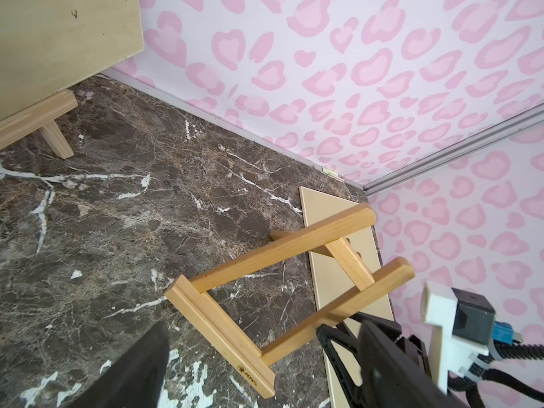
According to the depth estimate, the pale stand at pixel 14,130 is 196 mm from the camera.
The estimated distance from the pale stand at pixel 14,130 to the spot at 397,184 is 885 mm.
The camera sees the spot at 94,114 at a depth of 323 mm.
